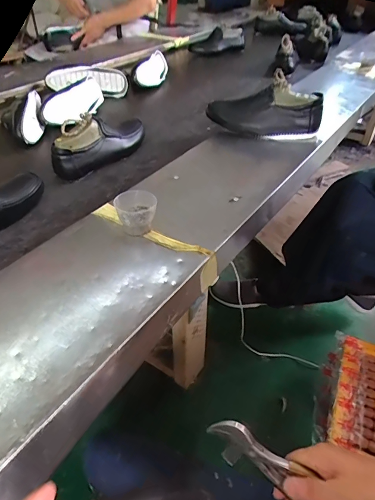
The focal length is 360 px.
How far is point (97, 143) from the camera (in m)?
0.78
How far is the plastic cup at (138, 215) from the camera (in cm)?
57.8
